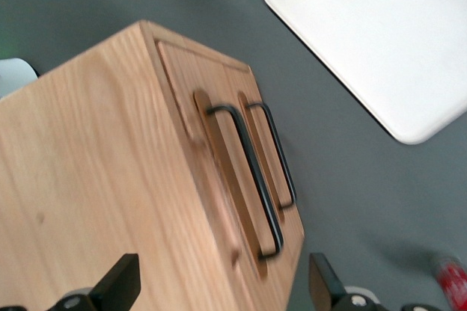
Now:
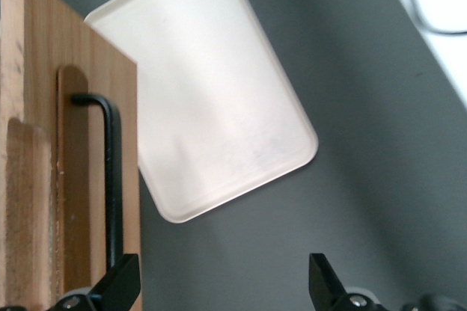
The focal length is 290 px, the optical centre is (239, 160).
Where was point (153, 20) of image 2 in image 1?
out of view
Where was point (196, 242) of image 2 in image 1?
[439, 157]
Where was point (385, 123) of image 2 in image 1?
out of view
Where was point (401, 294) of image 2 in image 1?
out of view
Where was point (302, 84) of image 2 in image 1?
out of view
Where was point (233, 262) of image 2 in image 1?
out of view
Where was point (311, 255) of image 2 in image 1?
on the gripper
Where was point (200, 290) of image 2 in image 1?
[454, 200]
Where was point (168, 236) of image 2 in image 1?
[406, 159]
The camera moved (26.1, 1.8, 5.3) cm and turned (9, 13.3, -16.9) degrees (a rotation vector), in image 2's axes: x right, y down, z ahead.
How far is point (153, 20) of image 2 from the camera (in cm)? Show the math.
In image 1: out of view, so can't triangulate
Depth by eye ≈ 48.9 cm
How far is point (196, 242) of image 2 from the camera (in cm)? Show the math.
In image 1: (439, 157)
Lens distortion: small
Without the rotation = (439, 157) rotated by (-9, -13.3, 16.9) degrees = (343, 244)
Parallax in x = 343 - 196 = 147 px
Pixels from centre = 343 - 239 = 104 px
Depth = (focal length · move right - pixels from centre · move ahead) / parallax = (290 · 26.1 - 104 · 5.3) / 147 = (7569 - 551.2) / 147 = 7017.8 / 147 = 47.7 cm
